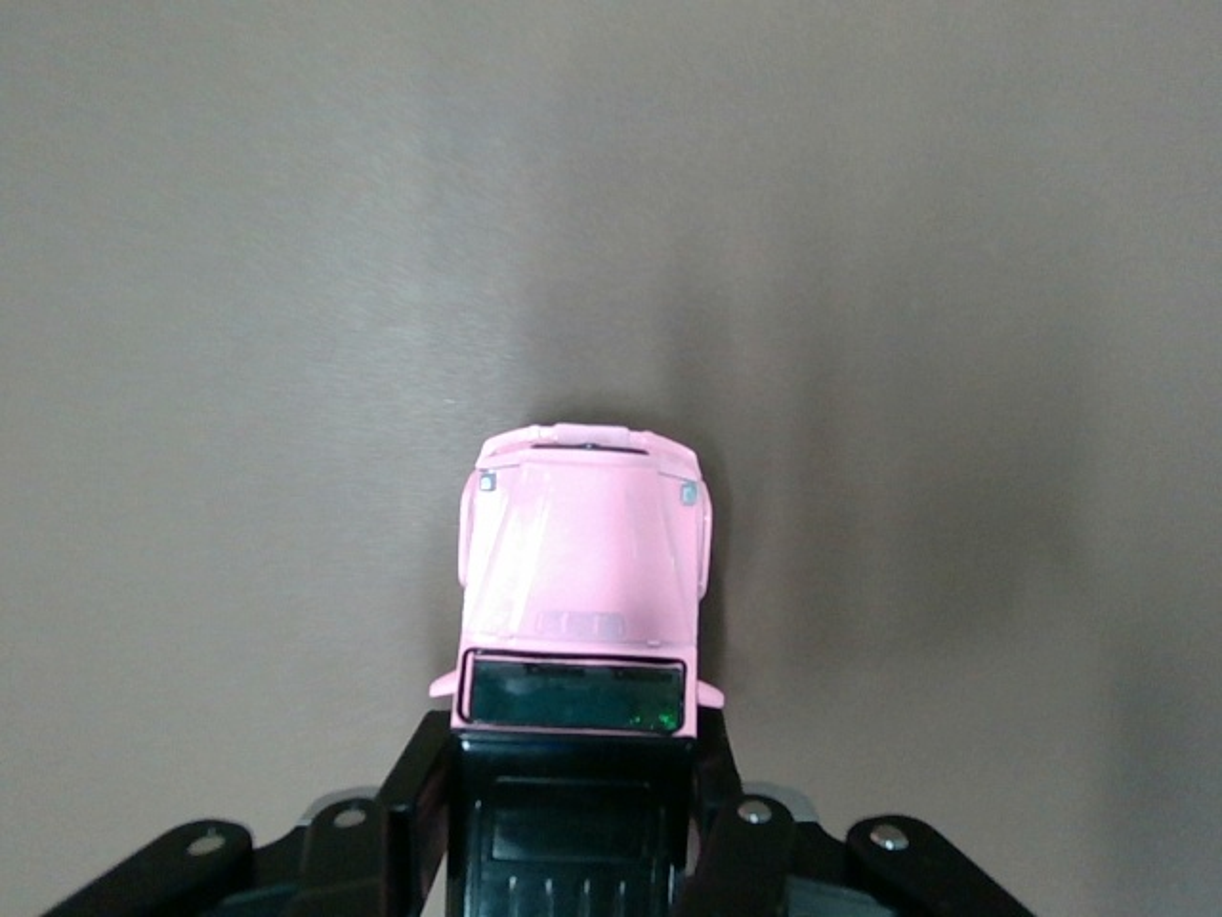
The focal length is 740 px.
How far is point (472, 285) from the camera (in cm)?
17.8
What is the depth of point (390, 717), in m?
0.190
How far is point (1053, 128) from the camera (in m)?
0.171
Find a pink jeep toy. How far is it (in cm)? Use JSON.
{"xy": [587, 520], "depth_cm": 14.2}
